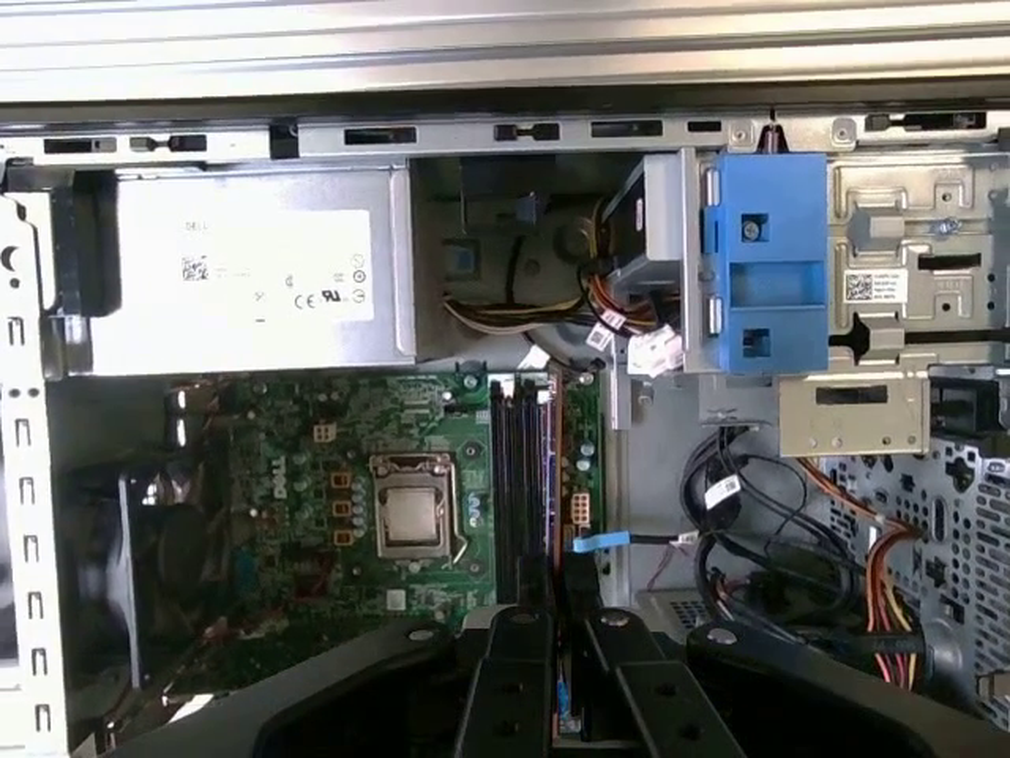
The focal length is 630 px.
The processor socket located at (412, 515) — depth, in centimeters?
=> 39.0 cm
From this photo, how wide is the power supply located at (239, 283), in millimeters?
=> 76 mm
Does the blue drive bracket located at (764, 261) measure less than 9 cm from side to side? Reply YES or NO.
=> YES
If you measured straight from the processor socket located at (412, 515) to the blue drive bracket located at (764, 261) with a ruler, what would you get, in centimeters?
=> 25.5 cm
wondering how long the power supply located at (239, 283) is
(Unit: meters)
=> 0.108 m
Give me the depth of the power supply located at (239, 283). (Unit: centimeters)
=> 24.4 cm
